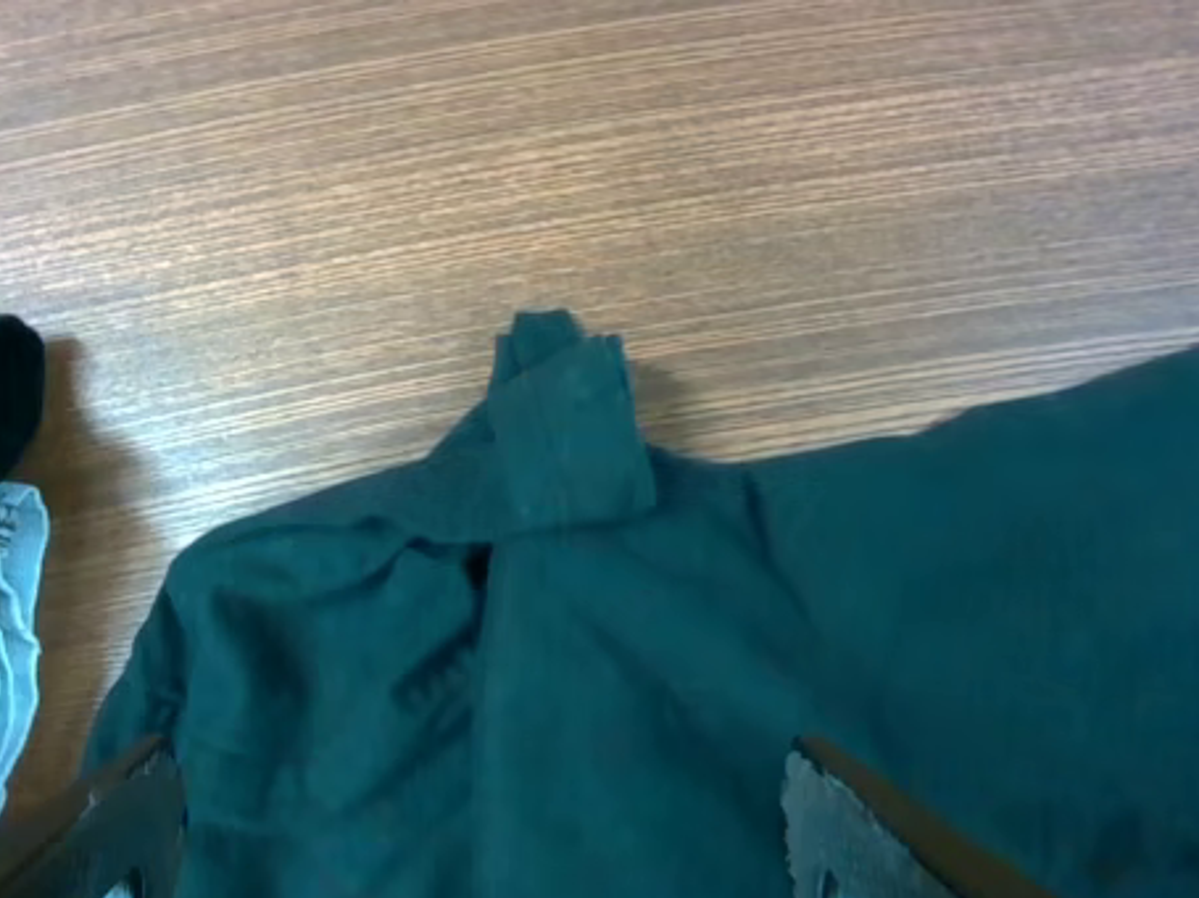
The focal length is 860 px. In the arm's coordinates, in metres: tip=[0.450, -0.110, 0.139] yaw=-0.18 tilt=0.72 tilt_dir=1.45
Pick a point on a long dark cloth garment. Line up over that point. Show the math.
Long dark cloth garment: at (483, 672)
Going straight down, the gripper lands at: (512, 739)
Gap right in the picture ≈ -0.007 m
Gap up in the picture ≈ 0.017 m
Picture right, in the arm's axes = (cos(yaw), sin(yaw)) = (cos(-0.18), sin(-0.18)) = (0.984, -0.179)
Picture up, in the arm's axes = (-sin(yaw), cos(yaw)) = (0.179, 0.984)
Move = gap right · picture right + gap up · picture up = -0.007 · (0.984, -0.179) + 0.017 · (0.179, 0.984) = (-0.004, 0.018) m
New position = tip + move = (0.450, -0.110) + (-0.004, 0.018) = (0.446, -0.092) m
Length of the move = √((-0.004)² + 0.018²) = 0.018 m
Lined up before moving (within 0.02 m)? 0.018 < 0.02, so yes
